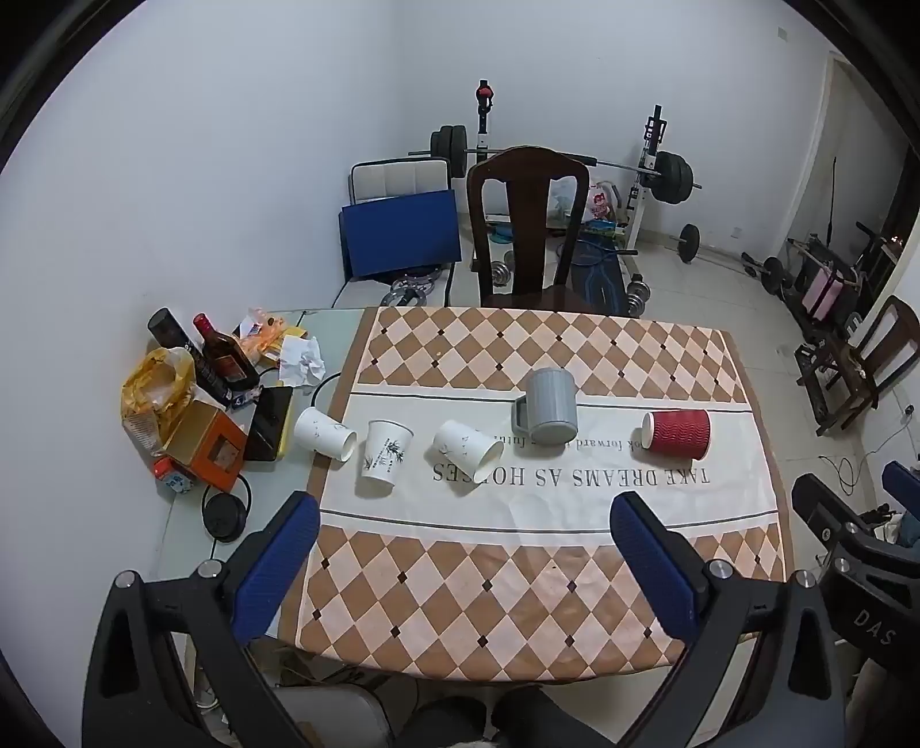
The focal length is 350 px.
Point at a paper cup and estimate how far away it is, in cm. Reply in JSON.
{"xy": [469, 447], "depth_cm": 49.5}
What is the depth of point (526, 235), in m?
1.097
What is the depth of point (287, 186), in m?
0.791
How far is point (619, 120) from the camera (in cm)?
156.2
